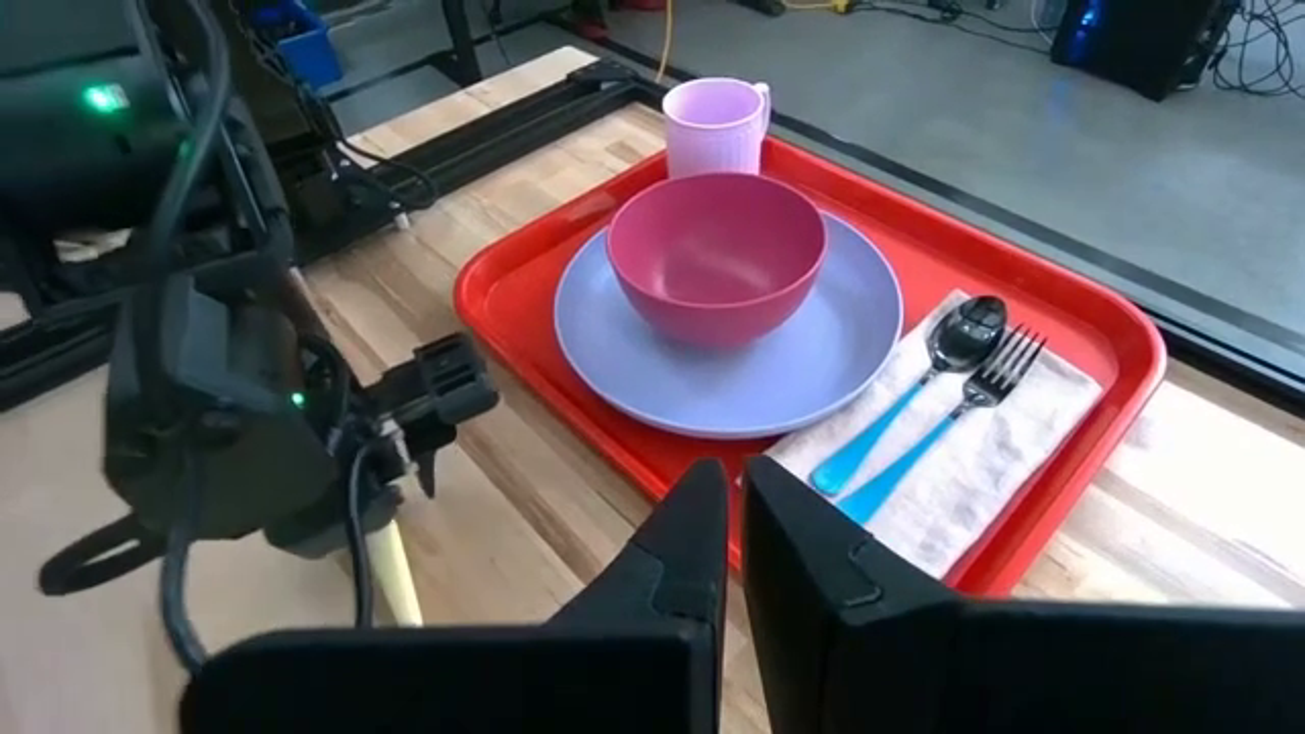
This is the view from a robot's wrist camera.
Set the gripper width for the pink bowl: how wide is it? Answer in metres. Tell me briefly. That'd be about 0.143 m.
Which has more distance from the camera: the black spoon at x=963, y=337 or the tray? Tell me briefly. I'd go with the tray.
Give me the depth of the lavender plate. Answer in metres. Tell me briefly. The lavender plate sits about 0.459 m away.
